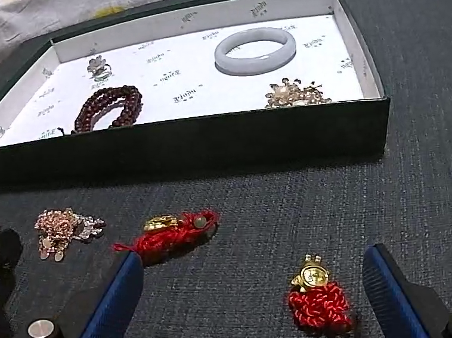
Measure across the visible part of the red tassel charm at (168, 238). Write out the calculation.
Physical span ~ 1.9 cm
Edge pixels: (160, 216), (174, 252)
Span in pixels = sqrt((174 - 160)**2 + (252 - 216)**2) = 39 px
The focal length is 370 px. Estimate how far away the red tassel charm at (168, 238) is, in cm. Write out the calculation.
Distance = focal length * physical span / span in pixels = 370 * 1.9 / 39 = 18.0 cm
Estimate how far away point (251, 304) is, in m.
0.145
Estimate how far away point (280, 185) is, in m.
0.191
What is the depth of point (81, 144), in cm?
20.0
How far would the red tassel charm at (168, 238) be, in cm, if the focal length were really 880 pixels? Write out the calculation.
Distance = focal length * physical span / span in pixels = 880 * 1.9 / 39 = 42.9 cm
